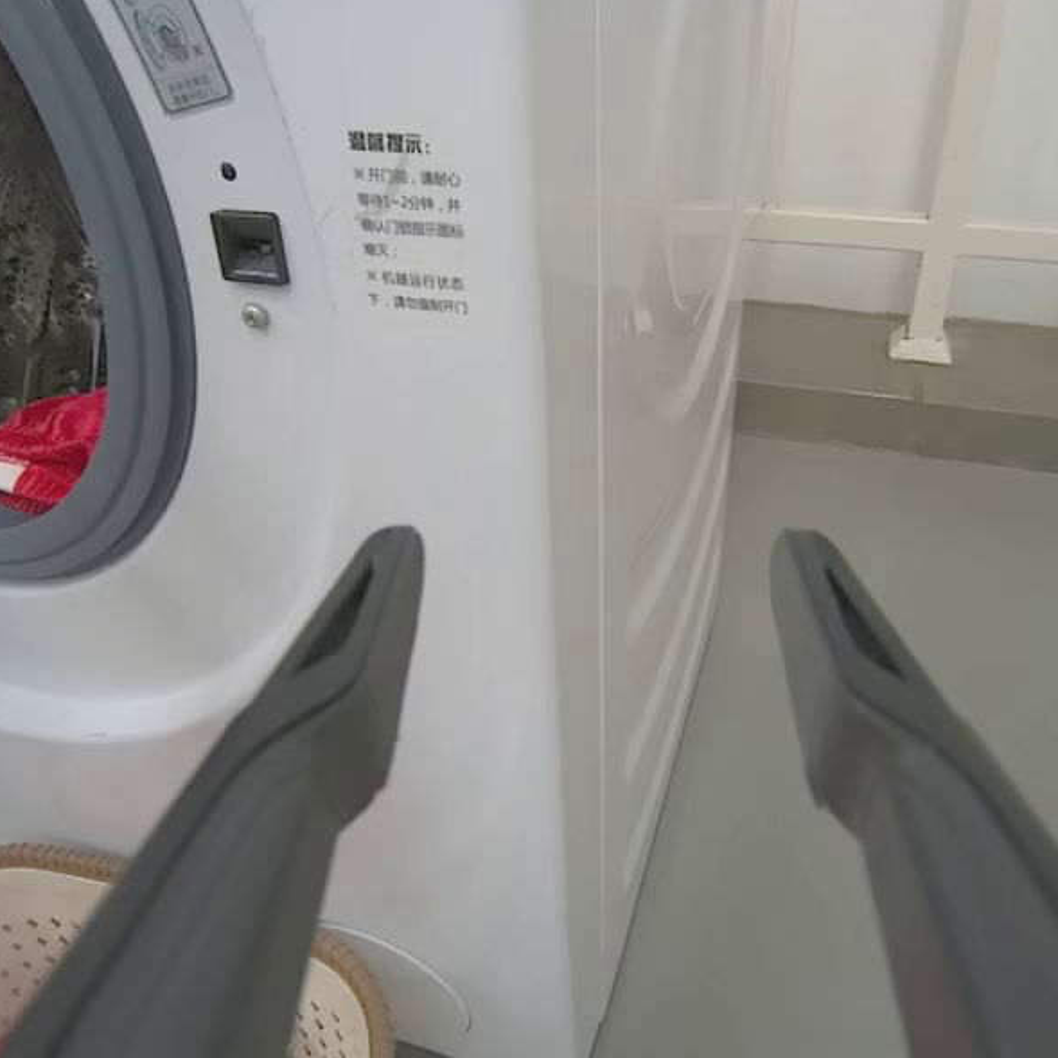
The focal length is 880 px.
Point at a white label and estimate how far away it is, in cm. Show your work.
Position in the image: (414, 207)
Edges: (409, 131), (412, 318)
Apparent size = √((412 - 409)² + (318 - 131)²) = 187 px
Real size ≈ 4.9 cm
Depth = focal length · real size / apparent size = 880 · 4.9 / 187 = 23.1 cm
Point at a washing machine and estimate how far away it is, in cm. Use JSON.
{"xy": [333, 63], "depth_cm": 22.0}
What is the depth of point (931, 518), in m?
1.007
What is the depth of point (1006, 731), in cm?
73.4
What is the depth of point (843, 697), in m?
0.083
